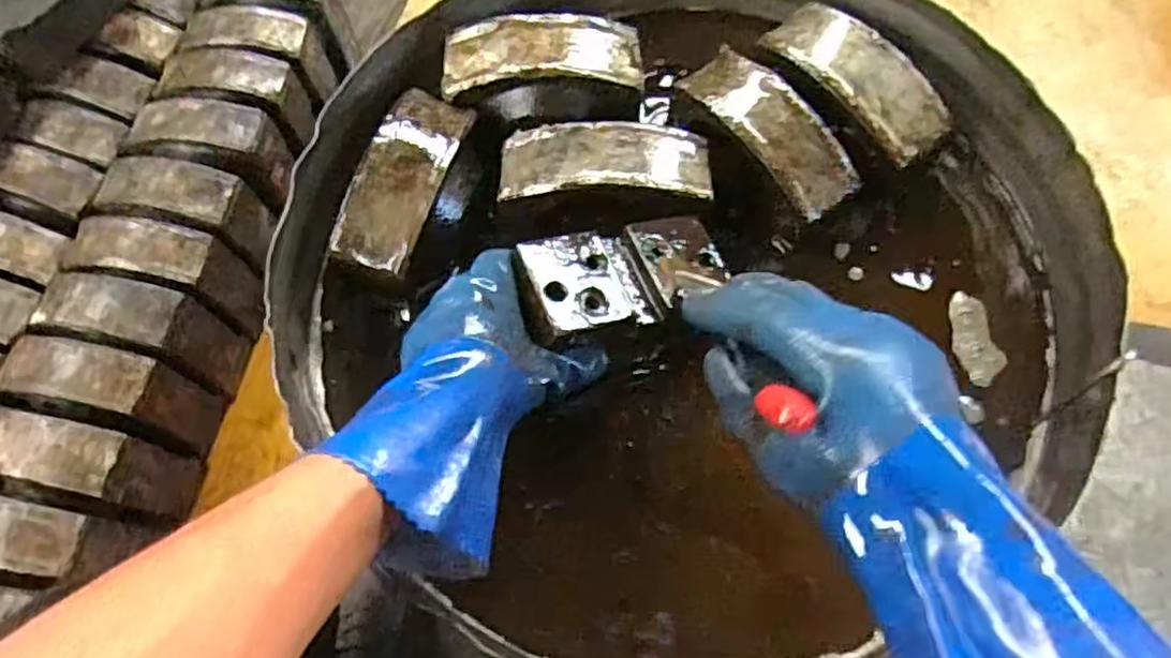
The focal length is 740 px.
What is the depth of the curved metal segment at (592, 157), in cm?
55.4
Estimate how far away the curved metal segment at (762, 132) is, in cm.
56.3
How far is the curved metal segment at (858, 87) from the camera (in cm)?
57.3
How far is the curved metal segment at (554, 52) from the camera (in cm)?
59.1
